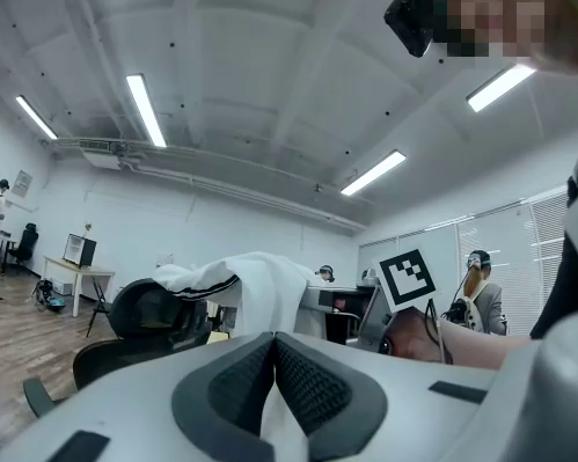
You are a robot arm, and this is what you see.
- How much distance lies between the spot at (217,241) and the spot at (316,249), point to point in feet?
- 7.7ft
- In terms of depth, which comes first from the camera: the spot at (262,207) or the chair @ (140,319)?
- the chair @ (140,319)
- i need the depth for the spot at (423,198)
Answer in feet.
- 10.0ft
- From the camera, how far is the spot at (151,148) in feet?
- 9.7ft
- is the spot at (235,145) more distant from the lens than the spot at (316,249)
Reply YES or NO.
- NO
- Give me the range from the camera to the spot at (165,189). Answer in feet.
- 11.0ft
- Let me know the depth of the spot at (217,241). Answer in feet.
- 11.5ft
